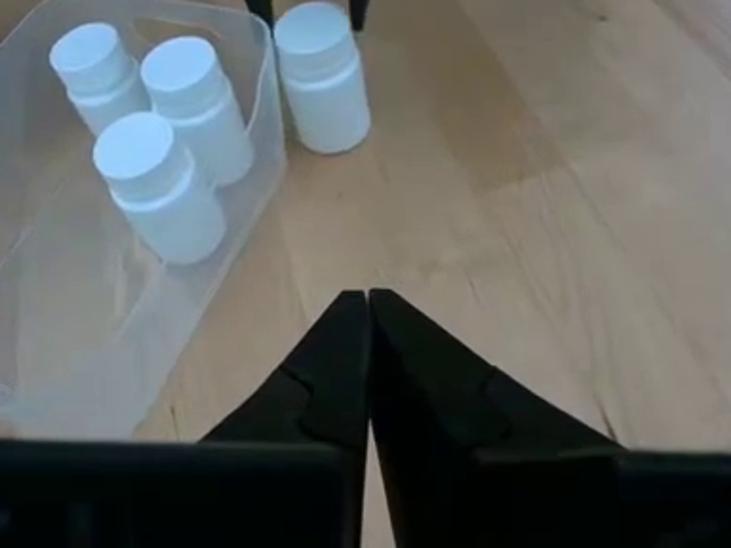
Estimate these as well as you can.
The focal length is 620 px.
1. To bring the white cap @ 315,42 to the bottle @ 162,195, should the robot move it toward the left or the right side of the image?
Left
2. If the white cap @ 315,42 is your reference, is the bottle up or down in this image?
Down
3. Is the bottle thinner than 1.6 cm across? (Y/N)
N
